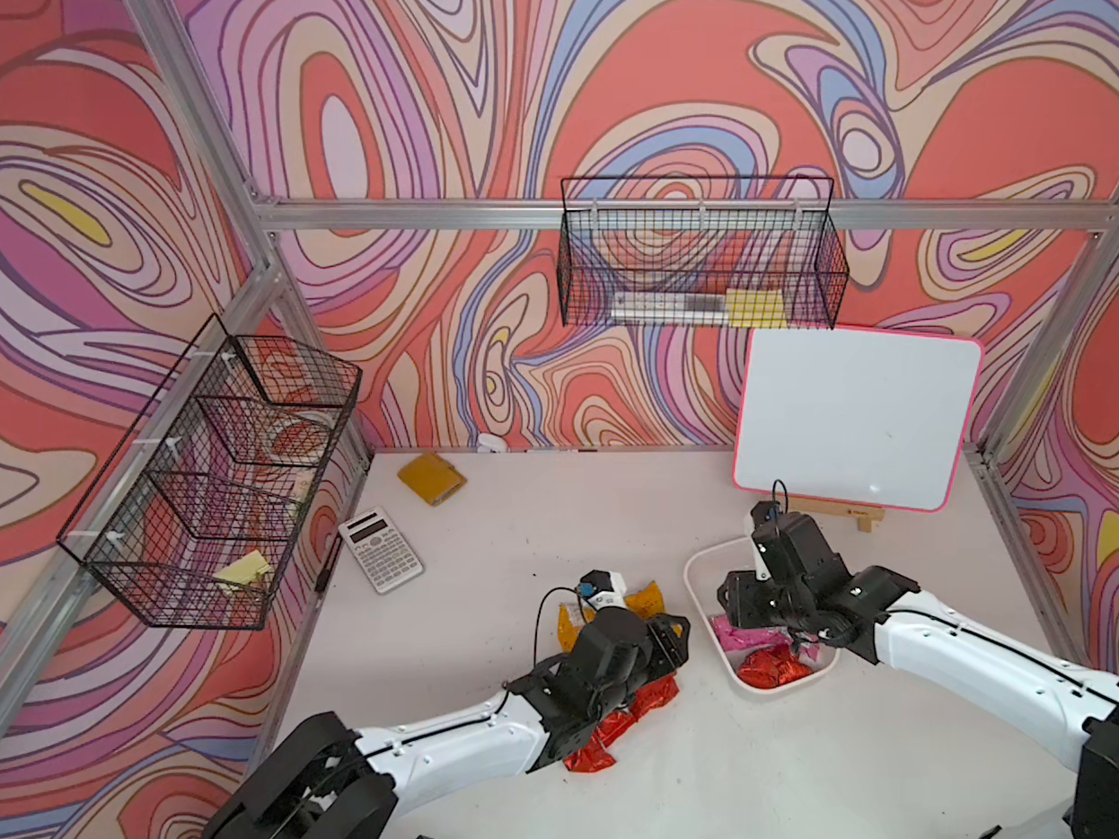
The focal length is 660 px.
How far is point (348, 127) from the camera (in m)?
0.839
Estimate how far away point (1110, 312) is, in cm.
95.9
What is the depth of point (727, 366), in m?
1.138
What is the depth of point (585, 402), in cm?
118.8
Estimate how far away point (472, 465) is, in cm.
122.8
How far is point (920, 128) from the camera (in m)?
0.855
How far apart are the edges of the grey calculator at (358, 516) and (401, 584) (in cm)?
15.6
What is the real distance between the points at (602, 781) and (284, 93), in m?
0.947
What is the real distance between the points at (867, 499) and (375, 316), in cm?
84.3
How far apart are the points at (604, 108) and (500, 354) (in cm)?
41.8
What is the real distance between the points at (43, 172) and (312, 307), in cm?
41.7
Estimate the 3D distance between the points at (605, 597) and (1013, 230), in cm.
79.3
